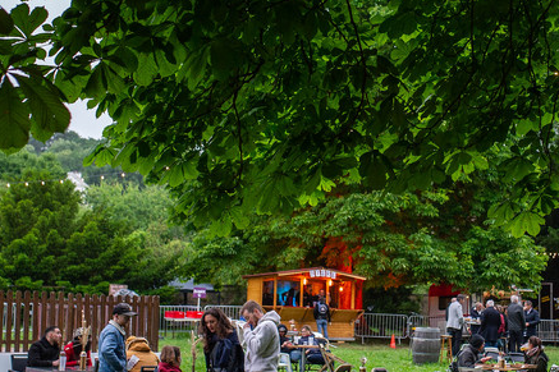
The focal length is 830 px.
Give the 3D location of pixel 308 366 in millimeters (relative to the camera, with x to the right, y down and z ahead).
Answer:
(731, 4335, 20197)

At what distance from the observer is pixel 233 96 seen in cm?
493

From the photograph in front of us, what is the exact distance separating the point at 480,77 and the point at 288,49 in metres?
1.23

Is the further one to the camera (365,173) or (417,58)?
(417,58)

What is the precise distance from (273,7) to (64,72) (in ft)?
3.21

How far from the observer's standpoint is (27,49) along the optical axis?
9.83 feet

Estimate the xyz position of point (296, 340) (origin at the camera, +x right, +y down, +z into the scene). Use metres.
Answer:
(0.44, 3.81, 20.71)

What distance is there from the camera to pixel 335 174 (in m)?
4.64

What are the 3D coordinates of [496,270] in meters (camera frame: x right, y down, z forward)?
(8.35, 3.26, 31.30)

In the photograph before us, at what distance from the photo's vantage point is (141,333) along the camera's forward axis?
20564 millimetres

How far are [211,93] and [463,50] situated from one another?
68.1 inches

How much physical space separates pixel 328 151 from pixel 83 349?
10947mm

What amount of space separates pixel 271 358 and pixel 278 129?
538 cm

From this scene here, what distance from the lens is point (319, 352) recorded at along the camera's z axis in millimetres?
19289

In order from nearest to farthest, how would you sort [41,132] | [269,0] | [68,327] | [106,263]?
[41,132], [269,0], [68,327], [106,263]

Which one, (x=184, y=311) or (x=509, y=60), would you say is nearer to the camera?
(x=509, y=60)

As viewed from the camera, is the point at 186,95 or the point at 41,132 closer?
the point at 41,132

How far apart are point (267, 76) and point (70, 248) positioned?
3213 centimetres

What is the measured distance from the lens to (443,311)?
1358 inches

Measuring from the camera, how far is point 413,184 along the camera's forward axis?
15.6 ft

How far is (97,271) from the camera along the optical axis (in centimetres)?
3682

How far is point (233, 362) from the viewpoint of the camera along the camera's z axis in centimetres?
1068

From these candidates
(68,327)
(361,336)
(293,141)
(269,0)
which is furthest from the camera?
(361,336)
